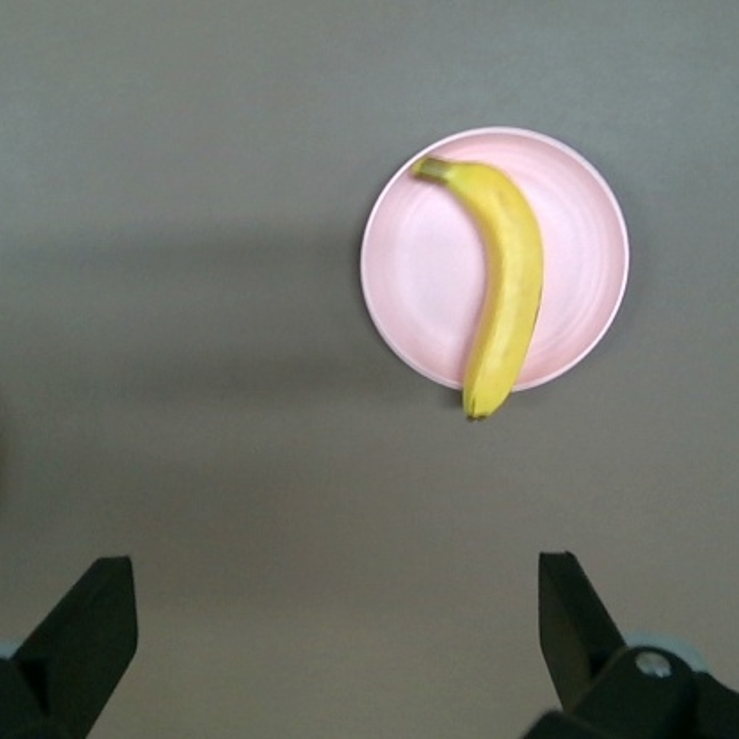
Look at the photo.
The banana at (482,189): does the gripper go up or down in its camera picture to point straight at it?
In the picture, up.
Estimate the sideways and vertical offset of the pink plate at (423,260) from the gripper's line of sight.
Just 4.6 centimetres to the right and 5.9 centimetres up.
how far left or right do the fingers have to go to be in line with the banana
For the banana: 8.5 centimetres to the right.
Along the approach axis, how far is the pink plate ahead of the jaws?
About 37.5 centimetres.
